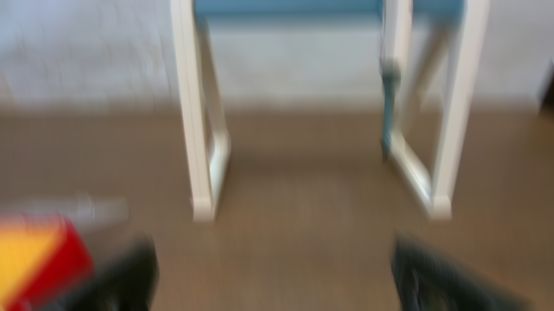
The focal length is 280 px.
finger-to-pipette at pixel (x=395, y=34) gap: 23.8 centimeters
